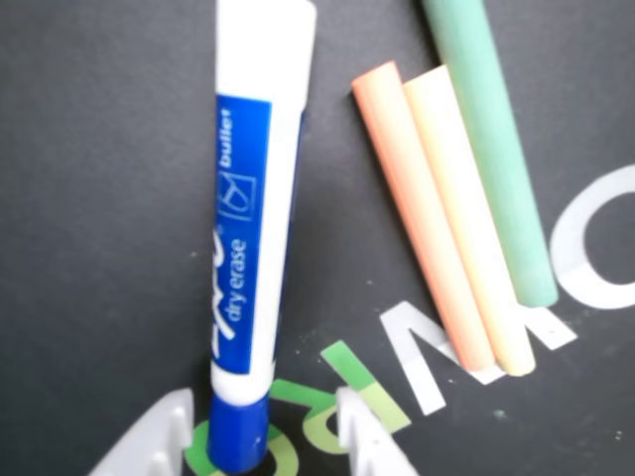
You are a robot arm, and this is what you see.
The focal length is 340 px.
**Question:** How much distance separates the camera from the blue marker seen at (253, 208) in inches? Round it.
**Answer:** 3 in.

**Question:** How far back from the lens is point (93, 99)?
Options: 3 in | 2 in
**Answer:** 3 in

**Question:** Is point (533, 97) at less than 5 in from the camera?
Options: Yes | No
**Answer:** Yes

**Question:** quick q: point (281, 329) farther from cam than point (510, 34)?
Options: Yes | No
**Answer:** Yes

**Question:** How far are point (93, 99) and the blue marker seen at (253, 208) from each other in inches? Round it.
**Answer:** 2 in.

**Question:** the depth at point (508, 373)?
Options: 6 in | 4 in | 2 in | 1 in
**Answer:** 4 in

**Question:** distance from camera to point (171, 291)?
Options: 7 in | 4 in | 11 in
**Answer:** 4 in

